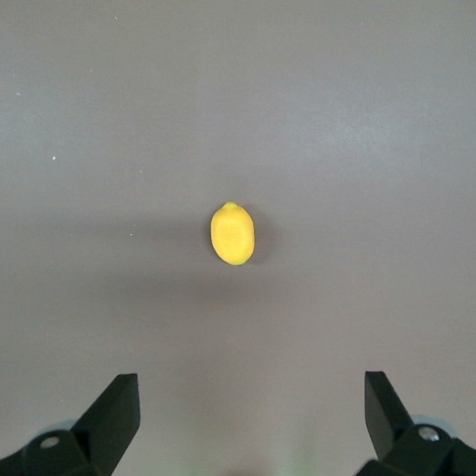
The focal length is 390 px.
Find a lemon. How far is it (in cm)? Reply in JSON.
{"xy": [231, 222], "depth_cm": 53.3}
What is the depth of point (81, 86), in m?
0.56
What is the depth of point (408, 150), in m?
0.56
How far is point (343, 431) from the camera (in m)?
0.64
